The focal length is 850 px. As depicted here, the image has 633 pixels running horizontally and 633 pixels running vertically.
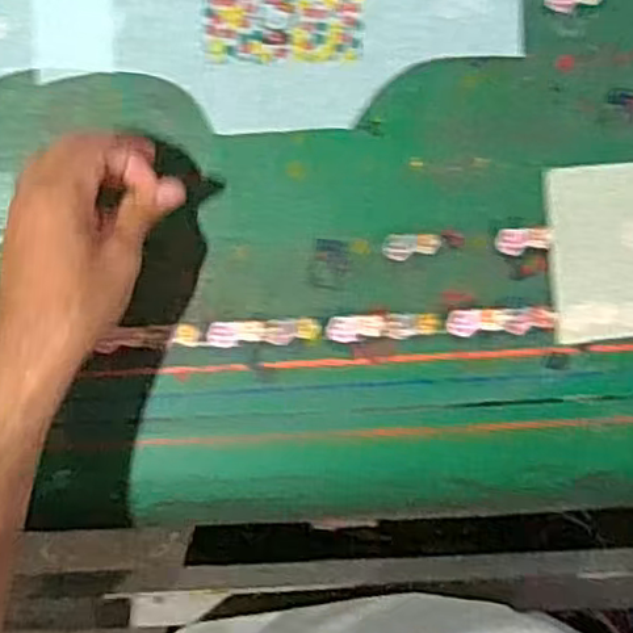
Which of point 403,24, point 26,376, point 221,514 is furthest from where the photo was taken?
point 221,514

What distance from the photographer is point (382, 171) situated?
0.54 m

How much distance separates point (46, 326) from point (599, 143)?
0.36m

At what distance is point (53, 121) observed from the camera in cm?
53.6

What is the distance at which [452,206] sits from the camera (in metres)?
0.54

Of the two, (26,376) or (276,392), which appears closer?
(26,376)

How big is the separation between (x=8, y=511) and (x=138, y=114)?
250mm

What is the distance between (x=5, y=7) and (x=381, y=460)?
1.272 ft

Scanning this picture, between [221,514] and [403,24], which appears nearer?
[403,24]

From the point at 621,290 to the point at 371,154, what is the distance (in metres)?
0.18

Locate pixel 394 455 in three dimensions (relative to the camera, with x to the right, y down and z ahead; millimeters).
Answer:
(53, 93, 589)

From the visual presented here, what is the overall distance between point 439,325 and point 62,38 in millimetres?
304

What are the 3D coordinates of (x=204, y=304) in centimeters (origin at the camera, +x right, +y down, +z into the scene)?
(-7.2, -0.8, 54.8)

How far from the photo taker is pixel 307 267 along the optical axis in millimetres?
547

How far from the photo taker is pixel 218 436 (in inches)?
22.21

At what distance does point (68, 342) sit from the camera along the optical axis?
1.460ft

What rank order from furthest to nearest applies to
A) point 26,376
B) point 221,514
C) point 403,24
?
point 221,514 > point 403,24 > point 26,376

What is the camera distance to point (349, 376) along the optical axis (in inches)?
21.97

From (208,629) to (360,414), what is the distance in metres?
0.16

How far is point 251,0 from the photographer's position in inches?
20.72

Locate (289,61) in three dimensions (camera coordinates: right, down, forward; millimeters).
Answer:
(-17, -163, 533)

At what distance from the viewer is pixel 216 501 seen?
1.901ft
